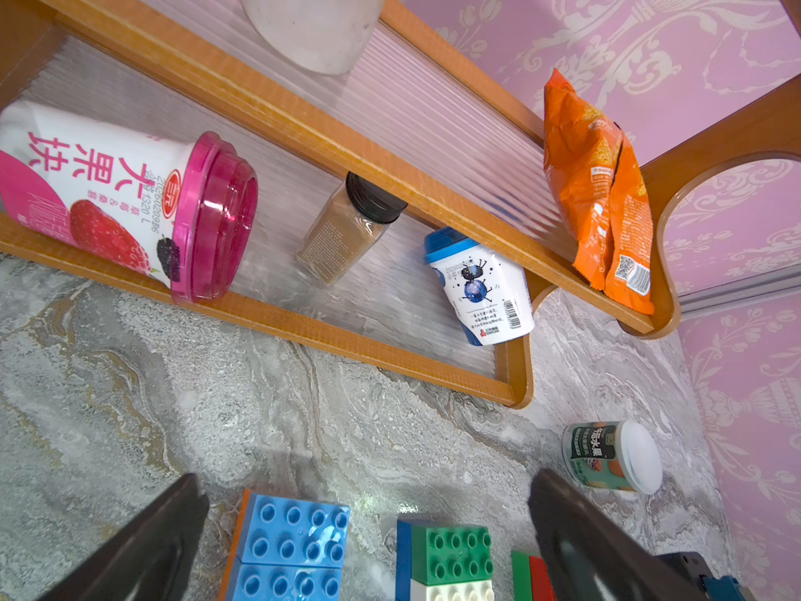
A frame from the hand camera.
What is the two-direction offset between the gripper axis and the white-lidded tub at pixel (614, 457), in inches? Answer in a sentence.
It's 10.2 inches right and 8.4 inches down in the gripper's frame.
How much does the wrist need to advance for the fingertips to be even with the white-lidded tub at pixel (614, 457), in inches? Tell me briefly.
Approx. 7.1 inches.
